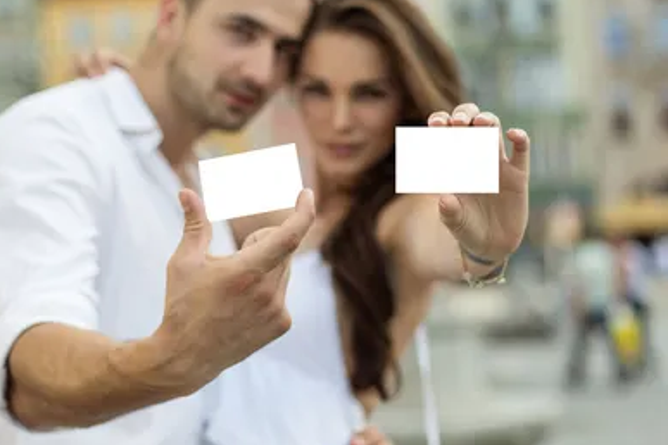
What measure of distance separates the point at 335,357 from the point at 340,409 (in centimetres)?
7

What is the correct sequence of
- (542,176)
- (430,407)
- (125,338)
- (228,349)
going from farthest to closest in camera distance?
(542,176) → (430,407) → (125,338) → (228,349)

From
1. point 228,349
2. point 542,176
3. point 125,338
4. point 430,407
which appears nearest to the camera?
point 228,349

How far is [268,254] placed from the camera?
1.09 m

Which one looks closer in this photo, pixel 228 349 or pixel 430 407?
pixel 228 349

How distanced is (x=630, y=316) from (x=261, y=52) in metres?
9.65

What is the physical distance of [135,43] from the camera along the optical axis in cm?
3370

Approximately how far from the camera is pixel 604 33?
31.9m

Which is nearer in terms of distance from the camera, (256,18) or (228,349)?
(228,349)

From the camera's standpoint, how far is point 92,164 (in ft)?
5.26

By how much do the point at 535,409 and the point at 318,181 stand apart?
15.7 ft

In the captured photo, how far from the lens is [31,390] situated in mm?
1293

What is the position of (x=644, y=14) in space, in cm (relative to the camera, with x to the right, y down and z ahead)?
(774, -518, 3177)

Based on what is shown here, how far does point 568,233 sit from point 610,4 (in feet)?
70.7

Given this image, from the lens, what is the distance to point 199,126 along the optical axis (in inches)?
70.8

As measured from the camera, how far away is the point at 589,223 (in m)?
31.1

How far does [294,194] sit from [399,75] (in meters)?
0.69

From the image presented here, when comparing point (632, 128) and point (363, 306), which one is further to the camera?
point (632, 128)

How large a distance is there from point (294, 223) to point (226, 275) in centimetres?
8

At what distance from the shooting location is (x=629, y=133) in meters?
31.9

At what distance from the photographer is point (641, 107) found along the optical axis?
3184cm

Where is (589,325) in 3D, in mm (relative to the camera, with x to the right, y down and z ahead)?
(2126, 856, 10704)

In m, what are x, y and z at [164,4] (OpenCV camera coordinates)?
(-0.24, -0.31, 1.84)
